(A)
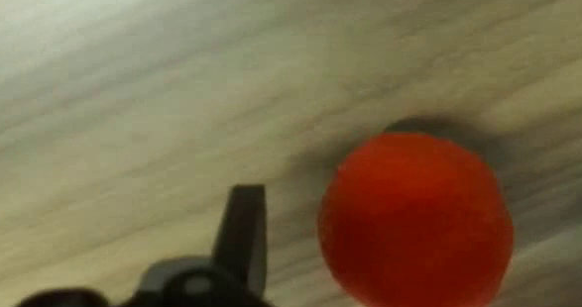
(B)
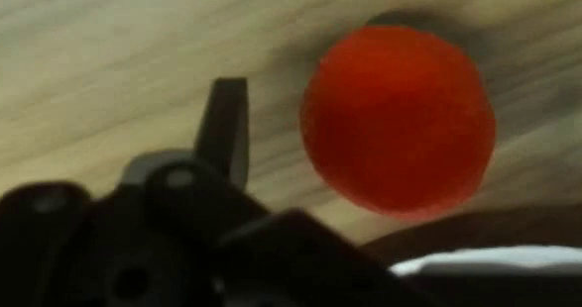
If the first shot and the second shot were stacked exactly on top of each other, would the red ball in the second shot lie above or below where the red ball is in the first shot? Above
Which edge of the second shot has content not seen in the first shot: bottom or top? Bottom
